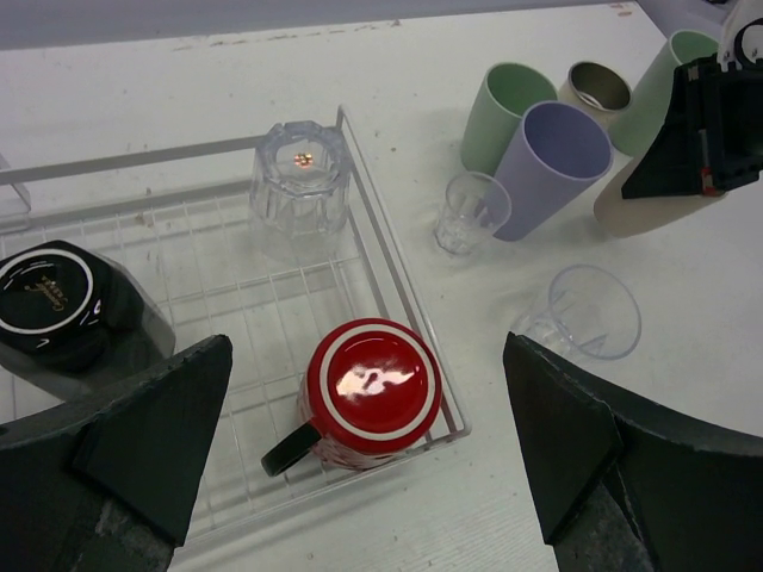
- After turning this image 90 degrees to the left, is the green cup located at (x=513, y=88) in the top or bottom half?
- Top.
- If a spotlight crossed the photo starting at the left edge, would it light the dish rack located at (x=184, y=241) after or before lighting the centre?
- Before.
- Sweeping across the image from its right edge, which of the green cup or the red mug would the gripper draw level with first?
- The green cup.
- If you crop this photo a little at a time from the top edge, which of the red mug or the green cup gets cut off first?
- The green cup.
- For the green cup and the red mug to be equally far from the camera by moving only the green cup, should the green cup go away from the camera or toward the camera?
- Toward the camera.
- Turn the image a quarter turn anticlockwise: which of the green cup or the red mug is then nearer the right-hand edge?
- The red mug.
